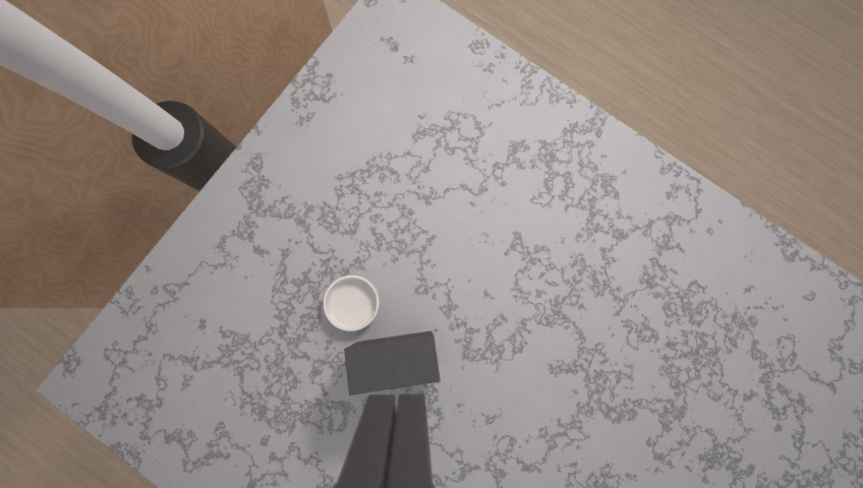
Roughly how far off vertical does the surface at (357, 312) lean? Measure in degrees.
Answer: 90
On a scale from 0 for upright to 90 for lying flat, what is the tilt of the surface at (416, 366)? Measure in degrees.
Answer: 90
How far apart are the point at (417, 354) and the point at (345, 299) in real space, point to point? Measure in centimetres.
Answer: 14
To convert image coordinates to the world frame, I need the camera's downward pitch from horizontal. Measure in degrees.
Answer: 82
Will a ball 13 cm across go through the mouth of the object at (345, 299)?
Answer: No
